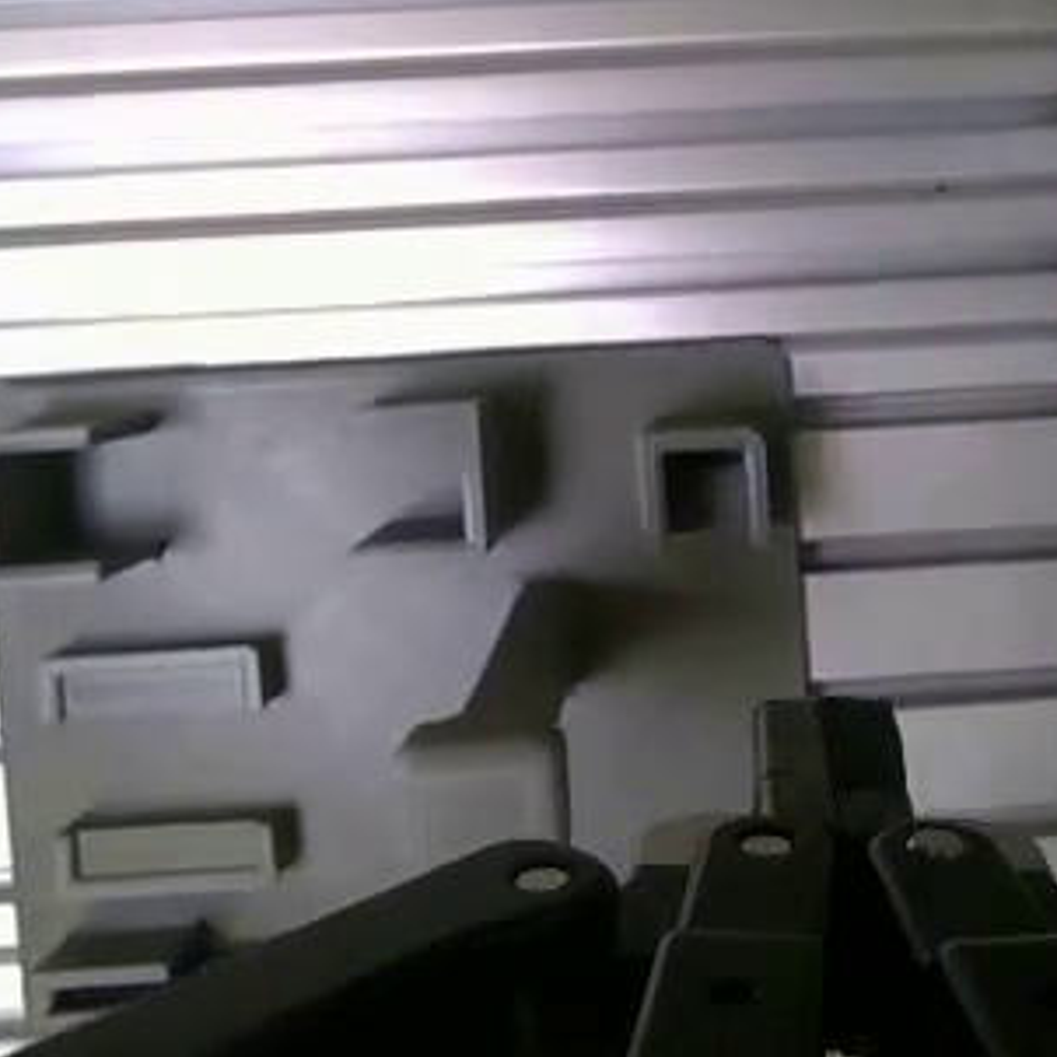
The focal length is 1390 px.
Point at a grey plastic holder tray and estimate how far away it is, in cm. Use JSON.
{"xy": [348, 624], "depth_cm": 36.9}
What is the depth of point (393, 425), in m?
0.367
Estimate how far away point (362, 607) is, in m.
0.369
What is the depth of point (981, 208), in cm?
37.4
